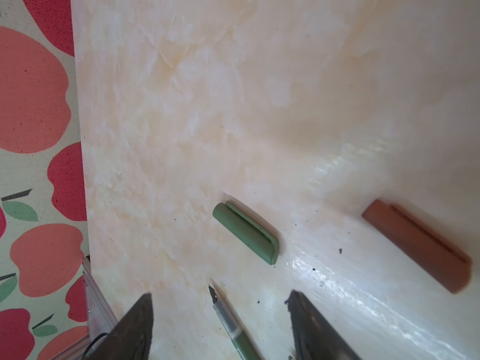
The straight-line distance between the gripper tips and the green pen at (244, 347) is 11.8 centimetres.
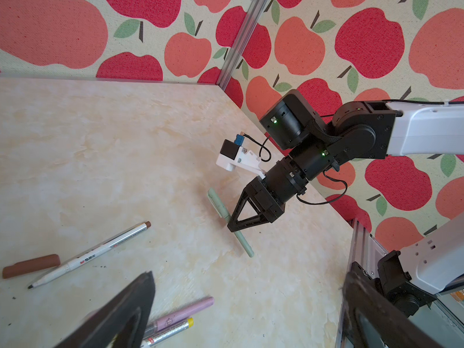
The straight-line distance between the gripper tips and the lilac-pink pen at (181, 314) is 21.9 centimetres.
